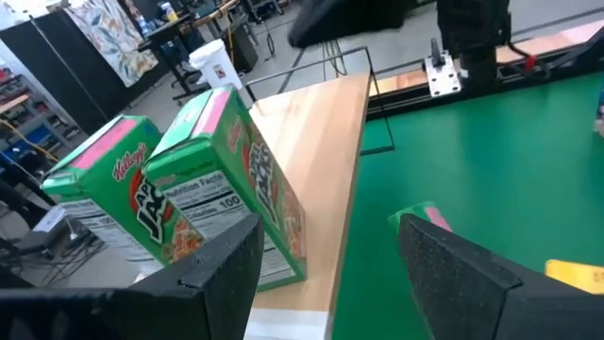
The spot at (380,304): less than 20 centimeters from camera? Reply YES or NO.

NO.

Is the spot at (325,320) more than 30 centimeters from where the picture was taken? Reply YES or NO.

NO.

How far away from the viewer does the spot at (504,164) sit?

40.6 centimeters.

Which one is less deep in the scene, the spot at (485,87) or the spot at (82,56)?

The spot at (485,87).

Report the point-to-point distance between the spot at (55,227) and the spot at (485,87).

319.3 centimeters.

